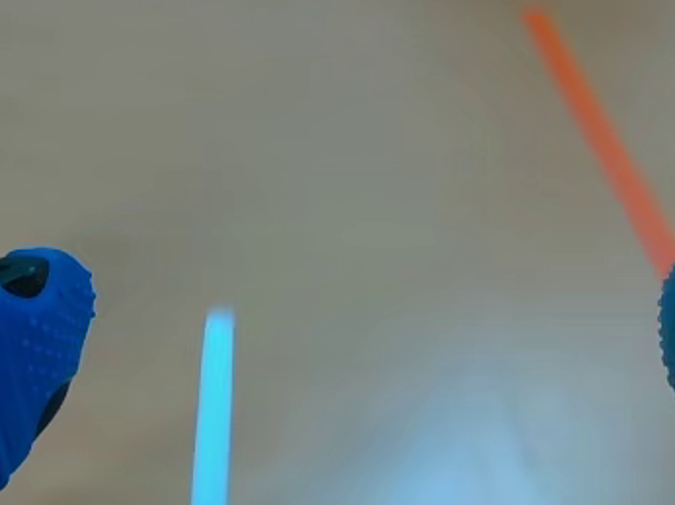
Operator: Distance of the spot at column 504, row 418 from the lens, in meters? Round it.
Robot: 0.27 m
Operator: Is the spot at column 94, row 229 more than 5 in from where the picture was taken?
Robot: yes
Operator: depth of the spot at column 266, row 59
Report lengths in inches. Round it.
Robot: 16 in
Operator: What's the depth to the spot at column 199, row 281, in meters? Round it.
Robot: 0.29 m
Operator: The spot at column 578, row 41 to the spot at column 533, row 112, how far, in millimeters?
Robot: 101 mm
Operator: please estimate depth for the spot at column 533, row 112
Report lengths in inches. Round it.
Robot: 17 in
